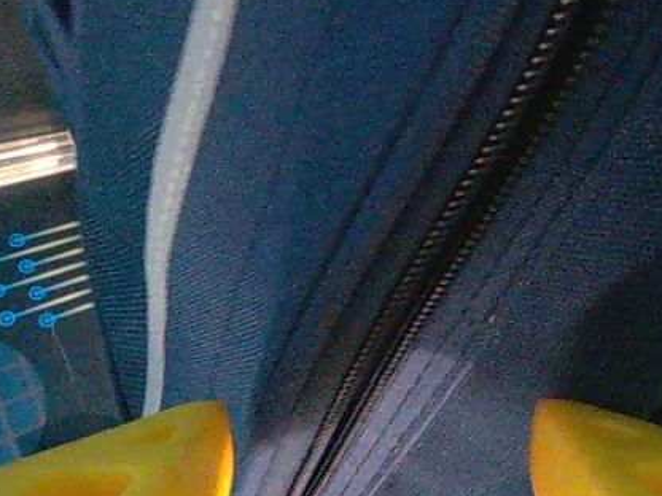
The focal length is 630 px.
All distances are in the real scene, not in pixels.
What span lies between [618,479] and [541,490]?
0.025 meters

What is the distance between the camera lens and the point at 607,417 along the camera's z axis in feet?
0.266

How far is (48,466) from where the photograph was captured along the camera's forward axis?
7.5cm

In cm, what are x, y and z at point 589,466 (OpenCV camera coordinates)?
(3.0, 2.5, 7.1)

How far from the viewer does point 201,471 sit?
82 millimetres

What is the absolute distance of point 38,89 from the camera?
28.36 inches

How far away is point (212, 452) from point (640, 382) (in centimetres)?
5.9

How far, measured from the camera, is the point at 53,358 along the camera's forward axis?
764 millimetres

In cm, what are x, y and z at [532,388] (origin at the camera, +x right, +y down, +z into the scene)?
(3.0, 2.1, 9.1)

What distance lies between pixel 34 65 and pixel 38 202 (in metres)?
0.201

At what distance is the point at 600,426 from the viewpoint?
7.9 centimetres

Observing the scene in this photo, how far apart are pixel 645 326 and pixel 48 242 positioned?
0.824 m

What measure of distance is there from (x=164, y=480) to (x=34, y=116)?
79.6 centimetres

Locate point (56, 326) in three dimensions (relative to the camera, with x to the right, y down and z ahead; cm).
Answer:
(-32.9, 9.3, 77.6)

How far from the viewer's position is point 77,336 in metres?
0.782

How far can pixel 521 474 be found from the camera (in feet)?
0.328

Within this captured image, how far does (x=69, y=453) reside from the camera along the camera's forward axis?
0.078 meters
